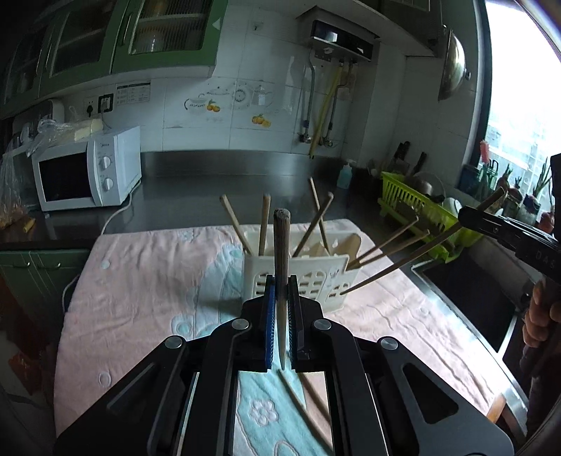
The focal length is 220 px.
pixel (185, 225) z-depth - 57 cm.
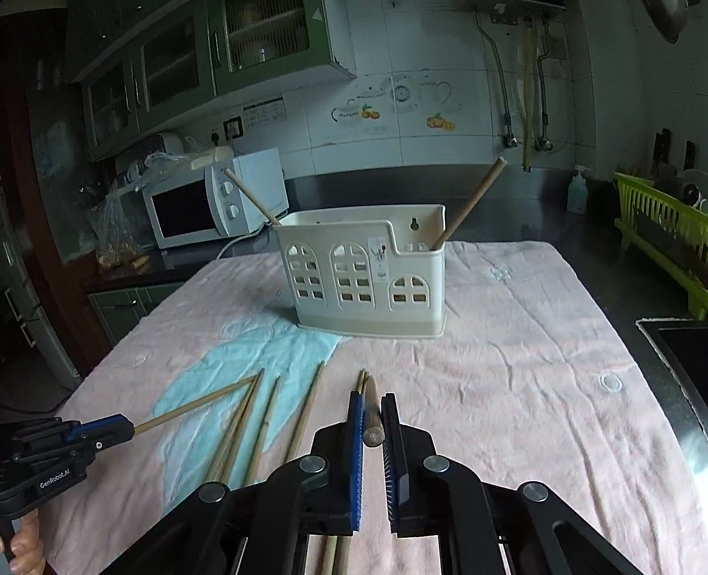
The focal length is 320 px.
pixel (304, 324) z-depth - 43 cm.
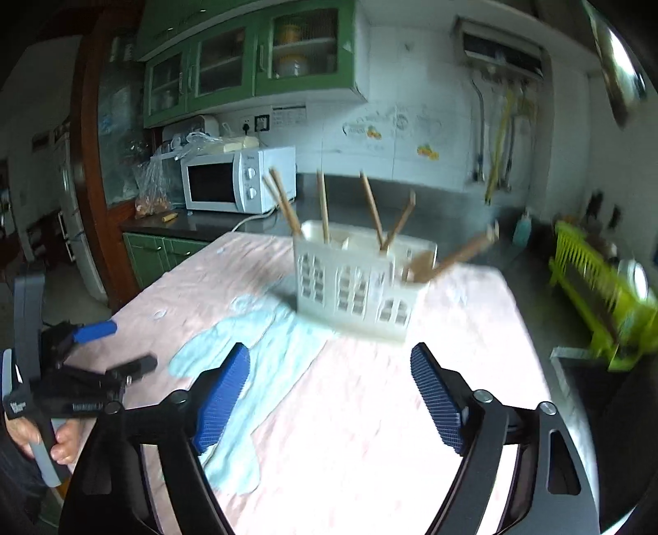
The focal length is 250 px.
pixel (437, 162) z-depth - 94 cm.
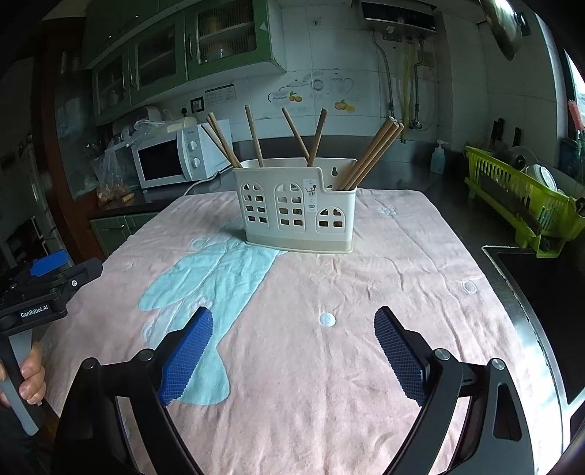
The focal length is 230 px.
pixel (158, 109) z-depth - 96 cm.
